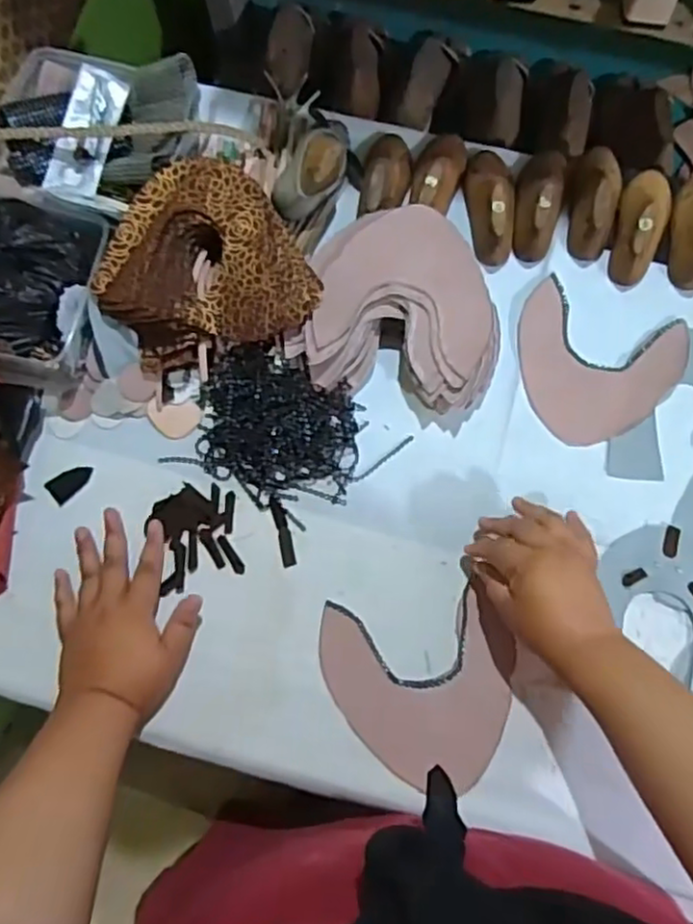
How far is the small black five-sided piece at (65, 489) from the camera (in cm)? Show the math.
Edges: (52, 498), (92, 467)
Physical size ≈ 4.7 cm
Size in the image = √((92 − 52)² + (498 − 467)²) = 51 px
Focal length ≈ 670 px
Depth = focal length × physical size / size in the image = 670 × 4.7 / 51 = 61.7 cm
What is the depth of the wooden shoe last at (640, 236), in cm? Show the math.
Edges: (651, 169), (629, 287)
Physical size ≈ 12.4 cm
Size in the image = √((651 − 629)² + (287 − 169)²) = 120 px
Depth = focal length × physical size / size in the image = 670 × 12.4 / 120 = 69.2 cm
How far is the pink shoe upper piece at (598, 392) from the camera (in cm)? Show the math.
Edges: (518, 358), (688, 358)
Physical size ≈ 16.9 cm
Size in the image = 688 − 518 = 170 px
Depth = focal length × physical size / size in the image = 670 × 16.9 / 170 = 66.6 cm
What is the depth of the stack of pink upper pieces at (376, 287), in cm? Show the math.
Edges: (284, 344), (500, 344)
Physical size ≈ 21.0 cm
Size in the image = 500 − 284 = 216 px
Depth = focal length × physical size / size in the image = 670 × 21.0 / 216 = 65.1 cm
